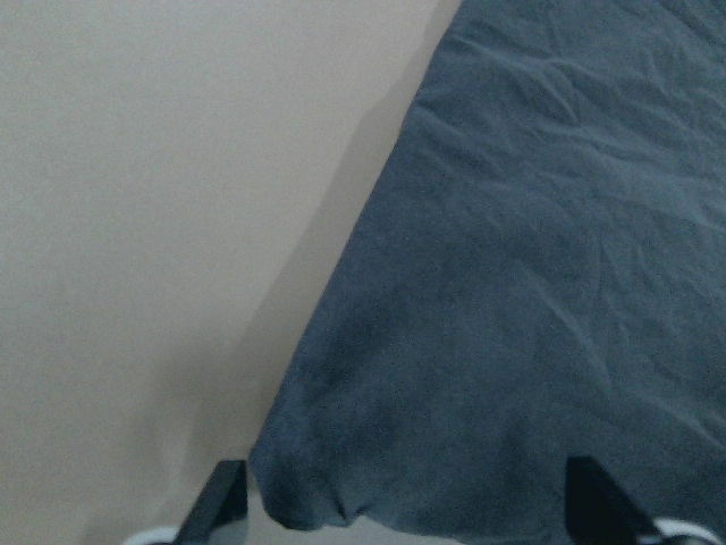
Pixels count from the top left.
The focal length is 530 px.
Estimate depth: the point at <471, 428>.
=> 0.207m.
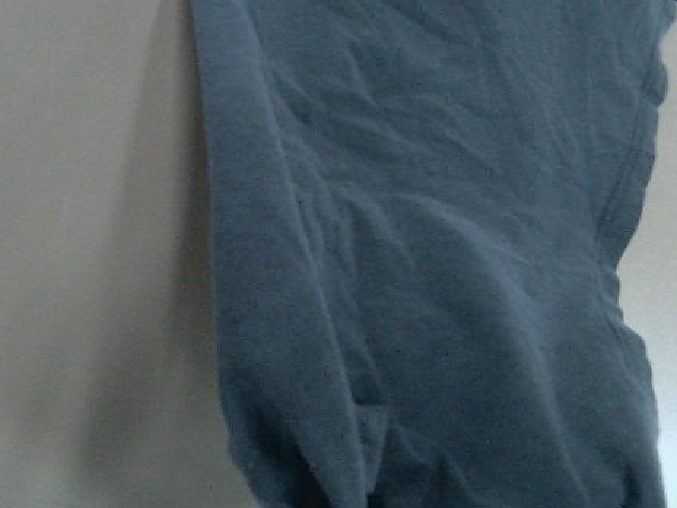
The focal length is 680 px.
Estimate depth: the point at <349, 335>.
=> 0.229m.
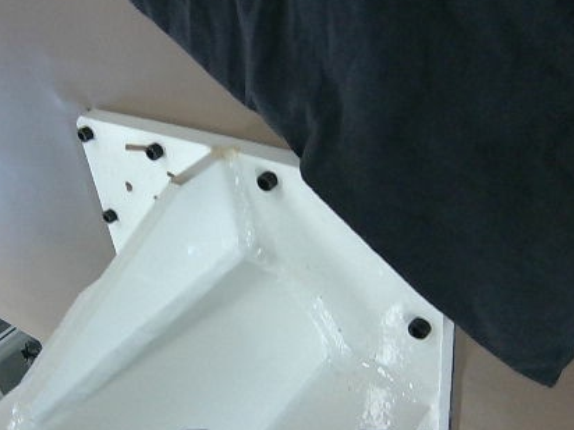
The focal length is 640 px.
Estimate depth: the point at <450, 103>.
=> 0.232m.
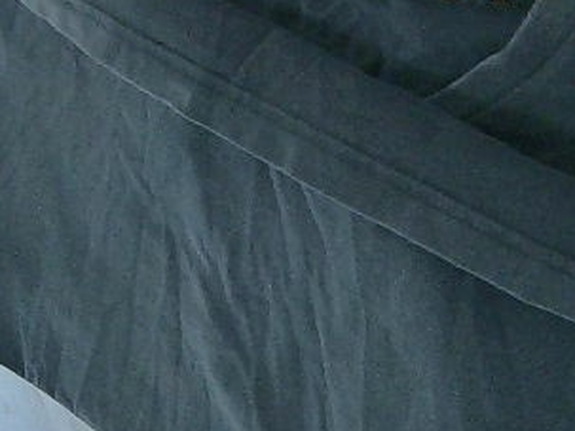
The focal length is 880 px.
Estimate depth: the point at <439, 356>.
=> 0.368m.
